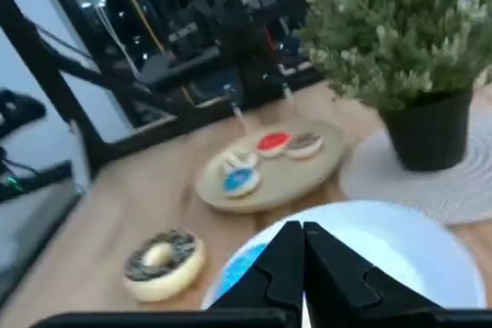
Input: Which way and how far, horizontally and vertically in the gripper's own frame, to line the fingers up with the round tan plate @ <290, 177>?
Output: 1.4 centimetres to the right and 10.1 centimetres down
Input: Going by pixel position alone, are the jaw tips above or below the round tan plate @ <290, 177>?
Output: below
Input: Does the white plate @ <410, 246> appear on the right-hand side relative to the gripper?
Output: yes
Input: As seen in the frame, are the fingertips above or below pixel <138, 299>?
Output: above
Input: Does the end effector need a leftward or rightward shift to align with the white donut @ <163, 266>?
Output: left
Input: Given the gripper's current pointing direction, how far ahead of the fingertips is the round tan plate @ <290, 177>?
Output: 31.2 centimetres
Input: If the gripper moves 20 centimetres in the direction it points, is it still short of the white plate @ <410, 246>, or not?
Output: no
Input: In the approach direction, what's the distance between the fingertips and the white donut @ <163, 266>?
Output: 18.8 centimetres
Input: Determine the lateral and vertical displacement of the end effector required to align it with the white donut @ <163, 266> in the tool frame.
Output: 11.1 centimetres to the left and 14.3 centimetres down
